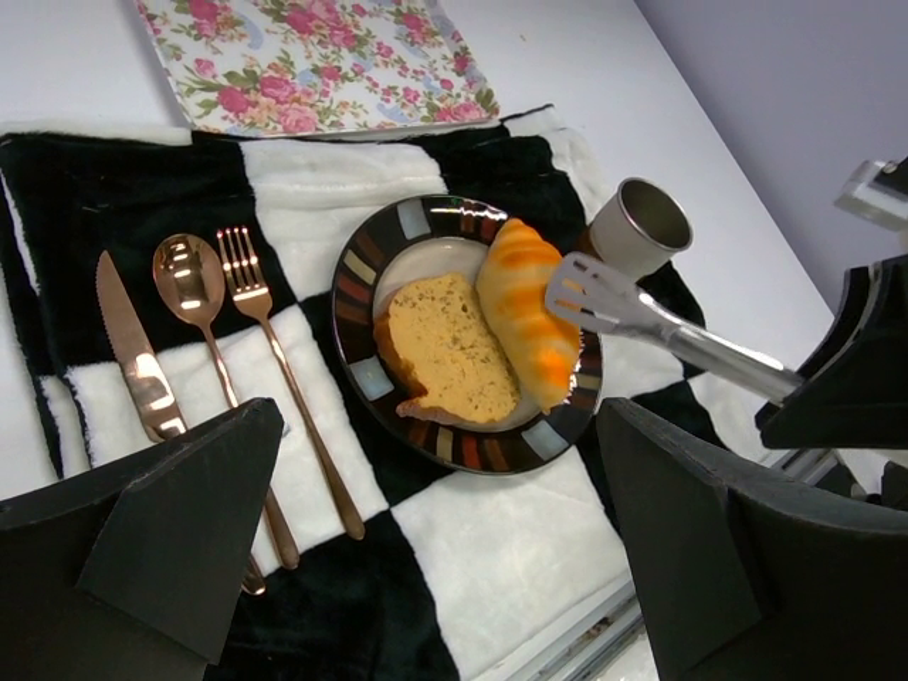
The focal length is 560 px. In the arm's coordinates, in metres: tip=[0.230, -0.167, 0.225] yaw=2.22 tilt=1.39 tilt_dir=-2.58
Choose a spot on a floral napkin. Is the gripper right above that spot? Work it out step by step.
Floral napkin: pixel (312, 64)
Going straight down, the gripper lands at: (295, 528)
Offset right in the image ~ -0.036 m, after correcting for the viewing angle (in raw pixels, the point is right of the landing spot)
Offset up in the image ~ 0.379 m
Image right, in the arm's axes = (cos(yaw), sin(yaw)) = (cos(2.22), sin(2.22)) = (-0.605, 0.797)
Image up, in the arm's axes = (-sin(yaw), cos(yaw)) = (-0.797, -0.605)
Move = offset right * image right + offset up * image up = -0.036 * (-0.605, 0.797) + 0.379 * (-0.797, -0.605) = (-0.280, -0.258) m
New position = tip + move = (0.230, -0.167) + (-0.280, -0.258) = (-0.050, -0.425) m
Distance to move = sqrt((-0.280)**2 + (-0.258)**2) = 0.381 m
Lined up (within 0.02 m)? 0.381 >= 0.02, so no
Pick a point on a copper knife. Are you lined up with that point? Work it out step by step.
Copper knife: pixel (135, 353)
Going straight down, the gripper lands at: (295, 528)
Offset right in the image ~ -0.102 m
Offset up in the image ~ 0.086 m
Image right, in the arm's axes = (cos(yaw), sin(yaw)) = (cos(2.22), sin(2.22)) = (-0.605, 0.797)
Image up, in the arm's axes = (-sin(yaw), cos(yaw)) = (-0.797, -0.605)
Move = offset right * image right + offset up * image up = -0.102 * (-0.605, 0.797) + 0.086 * (-0.797, -0.605) = (-0.007, -0.133) m
New position = tip + move = (0.230, -0.167) + (-0.007, -0.133) = (0.223, -0.300) m
Distance to move = sqrt((-0.007)**2 + (-0.133)**2) = 0.133 m
Lined up (within 0.02 m)? 0.133 >= 0.02, so no
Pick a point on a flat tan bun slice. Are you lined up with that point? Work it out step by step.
Flat tan bun slice: pixel (447, 352)
Going straight down, the gripper lands at: (295, 528)
Offset right in the image ~ 0.081 m
Offset up in the image ~ 0.117 m
Image right, in the arm's axes = (cos(yaw), sin(yaw)) = (cos(2.22), sin(2.22)) = (-0.605, 0.797)
Image up, in the arm's axes = (-sin(yaw), cos(yaw)) = (-0.797, -0.605)
Move = offset right * image right + offset up * image up = 0.081 * (-0.605, 0.797) + 0.117 * (-0.797, -0.605) = (-0.142, -0.006) m
New position = tip + move = (0.230, -0.167) + (-0.142, -0.006) = (0.088, -0.173) m
Distance to move = sqrt((-0.142)**2 + (-0.006)**2) = 0.142 m
Lined up (within 0.02 m)? 0.142 >= 0.02, so no
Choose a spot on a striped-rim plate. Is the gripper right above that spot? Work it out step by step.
Striped-rim plate: pixel (483, 453)
Going straight down, the gripper lands at: (295, 528)
Offset right in the image ~ 0.115 m
Offset up in the image ~ 0.056 m
Image right, in the arm's axes = (cos(yaw), sin(yaw)) = (cos(2.22), sin(2.22)) = (-0.605, 0.797)
Image up, in the arm's axes = (-sin(yaw), cos(yaw)) = (-0.797, -0.605)
Move = offset right * image right + offset up * image up = 0.115 * (-0.605, 0.797) + 0.056 * (-0.797, -0.605) = (-0.114, 0.058) m
New position = tip + move = (0.230, -0.167) + (-0.114, 0.058) = (0.116, -0.109) m
Distance to move = sqrt((-0.114)**2 + 0.058**2) = 0.128 m
Lined up (within 0.02 m)? 0.128 >= 0.02, so no
